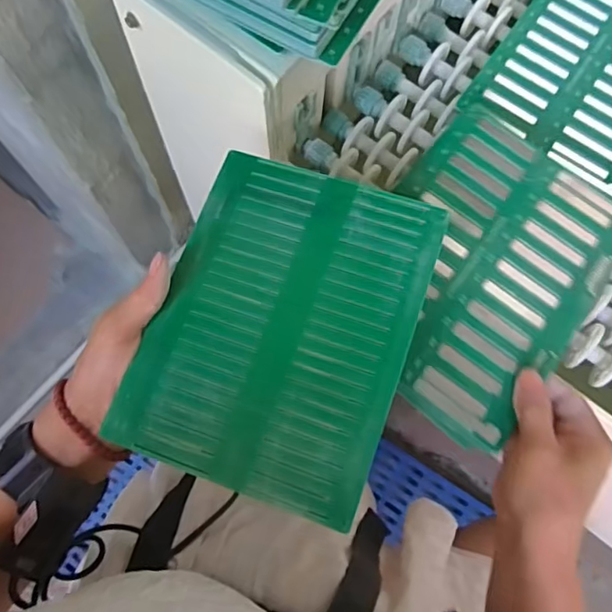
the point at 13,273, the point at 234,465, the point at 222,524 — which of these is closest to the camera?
the point at 234,465

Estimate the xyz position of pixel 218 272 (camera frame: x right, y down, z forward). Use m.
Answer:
(-0.056, -0.021, 0.369)

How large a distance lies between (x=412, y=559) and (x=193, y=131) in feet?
1.574

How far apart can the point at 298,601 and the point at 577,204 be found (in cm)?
36.3

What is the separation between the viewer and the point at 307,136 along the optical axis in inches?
19.16

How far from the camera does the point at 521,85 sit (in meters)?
0.494

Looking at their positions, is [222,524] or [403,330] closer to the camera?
[403,330]

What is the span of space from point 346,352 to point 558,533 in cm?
17.2

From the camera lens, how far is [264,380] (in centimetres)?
34.4

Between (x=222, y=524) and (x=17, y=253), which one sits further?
(x=17, y=253)

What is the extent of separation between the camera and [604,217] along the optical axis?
0.427 m

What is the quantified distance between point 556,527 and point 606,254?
19.8 cm

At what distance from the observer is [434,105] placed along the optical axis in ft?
1.667

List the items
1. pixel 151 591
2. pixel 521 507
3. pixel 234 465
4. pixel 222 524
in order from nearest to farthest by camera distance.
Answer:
pixel 151 591 < pixel 234 465 < pixel 521 507 < pixel 222 524

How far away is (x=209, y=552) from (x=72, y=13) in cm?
67.7

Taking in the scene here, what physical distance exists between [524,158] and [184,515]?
0.411m

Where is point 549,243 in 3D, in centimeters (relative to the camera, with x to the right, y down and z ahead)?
(17.9, -4.6, 42.2)

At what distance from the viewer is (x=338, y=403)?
34.2 centimetres

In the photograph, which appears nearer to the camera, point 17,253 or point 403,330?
point 403,330

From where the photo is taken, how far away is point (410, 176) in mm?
429

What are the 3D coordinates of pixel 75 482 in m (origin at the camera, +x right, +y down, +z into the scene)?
(-0.141, 0.108, 0.350)

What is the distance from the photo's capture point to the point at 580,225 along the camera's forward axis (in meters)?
0.426

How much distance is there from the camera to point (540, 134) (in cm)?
47.9
